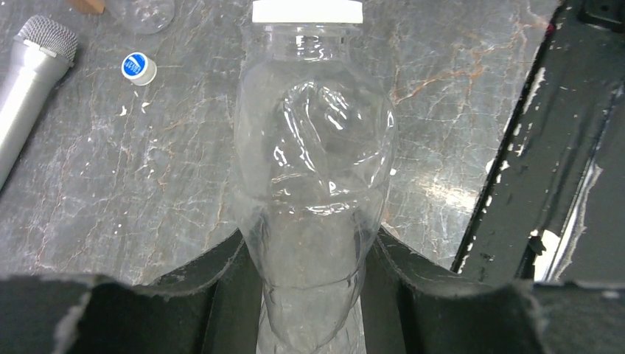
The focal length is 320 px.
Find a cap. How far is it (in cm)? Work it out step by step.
Pixel: (137, 64)
Edge pixels: (130, 80), (147, 57)
Apparent size = sqrt((147 - 130)^2 + (80 - 57)^2) = 29 px
Physical size: about 2.9 cm
Depth = focal length * physical size / apparent size = 320 * 2.9 / 29 = 32.0 cm
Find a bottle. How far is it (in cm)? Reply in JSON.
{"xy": [144, 15], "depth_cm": 34.6}
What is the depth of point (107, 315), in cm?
3.8
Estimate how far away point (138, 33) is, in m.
0.345
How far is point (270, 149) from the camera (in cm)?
8.2
